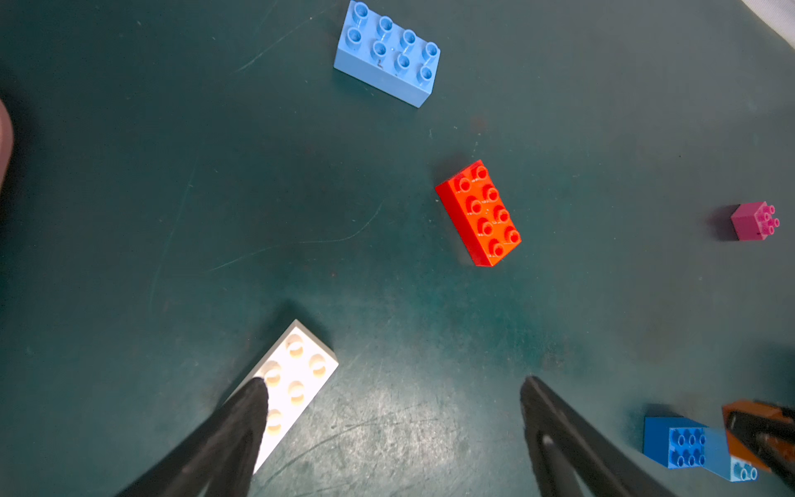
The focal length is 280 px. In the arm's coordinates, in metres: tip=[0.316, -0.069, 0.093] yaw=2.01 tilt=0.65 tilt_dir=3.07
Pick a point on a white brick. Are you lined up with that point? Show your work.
White brick: at (301, 369)
Going straight down, the gripper lands at: (349, 342)
Gap right in the image ≈ -0.028 m
Gap up in the image ≈ -0.007 m
Image right, in the arm's axes = (cos(yaw), sin(yaw)) = (cos(2.01), sin(2.01)) = (-0.425, 0.905)
Image up, in the arm's axes = (-sin(yaw), cos(yaw)) = (-0.905, -0.425)
Move = gap right * image right + gap up * image up = -0.028 * (-0.425, 0.905) + (-0.007) * (-0.905, -0.425) = (0.018, -0.022) m
Target = tip + move = (0.316, -0.069) + (0.018, -0.022) = (0.334, -0.091) m
Distance to move = sqrt(0.018^2 + (-0.022)^2) = 0.028 m
Lined up (within 0.02 m)? 0.028 >= 0.02, so no
